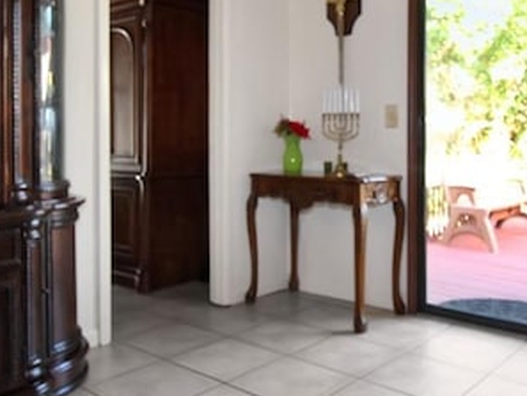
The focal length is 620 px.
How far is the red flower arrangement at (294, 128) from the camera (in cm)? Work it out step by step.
Opposite edges: (274, 127), (309, 131)
True size ≈ 23.7 cm
Size in pixels = sqrt((309 - 274)^2 + (131 - 127)^2) = 35 px
Depth = focal length * true size / size in pixels = 620 * 23.7 / 35 = 419.8 cm
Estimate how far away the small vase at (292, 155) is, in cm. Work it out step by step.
Opposite edges: (292, 135), (292, 175)
True size ≈ 26.3 cm
Size in pixels = 175 - 135 = 40 px
Depth = focal length * true size / size in pixels = 620 * 26.3 / 40 = 407.6 cm
